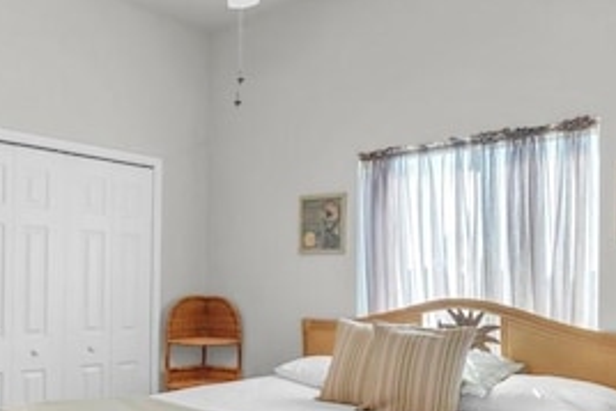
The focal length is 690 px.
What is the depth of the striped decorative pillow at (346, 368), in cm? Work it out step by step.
Opposite edges: (358, 320), (336, 403)
Real size ~ 35.8 cm
Size in pixels = sqrt((358 - 336)**2 + (403 - 320)**2) = 86 px
Depth = focal length * real size / size in pixels = 690 * 35.8 / 86 = 287.2 cm
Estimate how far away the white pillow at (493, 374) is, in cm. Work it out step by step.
Opposite edges: (462, 370), (521, 370)
Real size ~ 23.8 cm
Size in pixels = 521 - 462 = 59 px
Depth = focal length * real size / size in pixels = 690 * 23.8 / 59 = 278.3 cm
